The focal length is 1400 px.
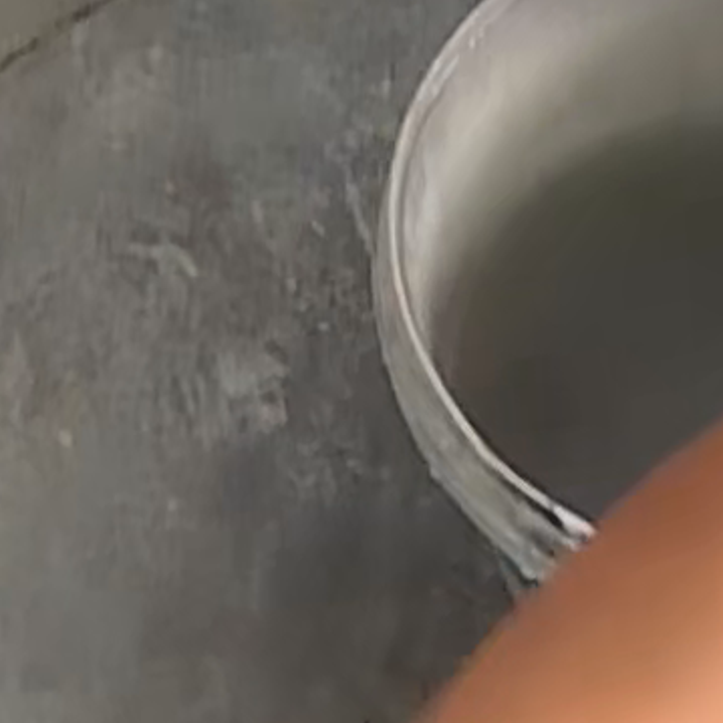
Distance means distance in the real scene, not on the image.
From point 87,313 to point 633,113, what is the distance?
16.02 inches

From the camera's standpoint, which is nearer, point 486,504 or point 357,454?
point 486,504

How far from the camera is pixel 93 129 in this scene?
1004 millimetres

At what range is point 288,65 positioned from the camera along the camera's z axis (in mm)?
1011

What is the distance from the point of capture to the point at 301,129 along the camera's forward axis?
984 millimetres

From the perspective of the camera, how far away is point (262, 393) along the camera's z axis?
89.9cm

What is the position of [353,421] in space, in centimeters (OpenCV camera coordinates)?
(-0.4, 3.7, 88.6)

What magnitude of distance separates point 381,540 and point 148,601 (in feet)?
0.468

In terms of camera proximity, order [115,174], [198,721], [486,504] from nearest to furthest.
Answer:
[486,504] < [198,721] < [115,174]

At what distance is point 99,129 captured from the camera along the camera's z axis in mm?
1000

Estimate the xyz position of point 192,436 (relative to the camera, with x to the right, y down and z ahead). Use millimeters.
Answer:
(-104, 46, 896)

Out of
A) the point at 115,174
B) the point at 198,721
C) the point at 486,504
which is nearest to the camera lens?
the point at 486,504

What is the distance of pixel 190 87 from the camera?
3.256 ft

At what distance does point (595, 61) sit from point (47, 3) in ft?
2.161

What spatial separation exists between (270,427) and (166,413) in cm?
6.6

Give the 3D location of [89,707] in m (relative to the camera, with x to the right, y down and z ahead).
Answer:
(-0.153, 0.196, 0.835)

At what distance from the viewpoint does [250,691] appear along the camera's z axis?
0.831 metres

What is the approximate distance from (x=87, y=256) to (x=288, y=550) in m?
0.242

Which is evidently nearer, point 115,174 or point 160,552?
point 160,552

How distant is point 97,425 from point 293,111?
0.848 feet

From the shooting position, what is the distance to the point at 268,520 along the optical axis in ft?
2.862

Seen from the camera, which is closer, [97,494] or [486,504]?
[486,504]

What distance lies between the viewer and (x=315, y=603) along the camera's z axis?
85.0 centimetres
